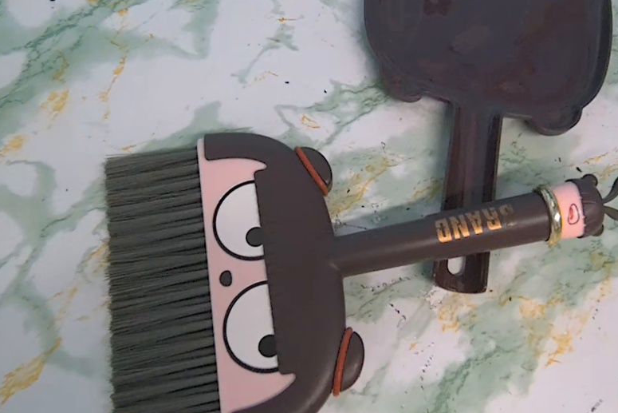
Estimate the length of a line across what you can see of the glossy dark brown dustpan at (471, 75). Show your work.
Actual size ≈ 13.6 cm
Edge pixels: (373, 52), (586, 103)
Apparent size = √((586 - 373)² + (103 - 52)²) = 219 px
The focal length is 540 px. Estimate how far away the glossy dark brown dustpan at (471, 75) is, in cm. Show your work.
Depth = focal length × actual size / apparent size = 540 × 13.6 / 219 = 33.5 cm
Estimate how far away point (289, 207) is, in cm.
28.1
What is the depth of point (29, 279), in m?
0.27
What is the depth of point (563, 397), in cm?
28.0
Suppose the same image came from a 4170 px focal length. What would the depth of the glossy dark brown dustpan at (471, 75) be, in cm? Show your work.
Depth = focal length × actual size / apparent size = 4170 × 13.6 / 219 = 259.0 cm
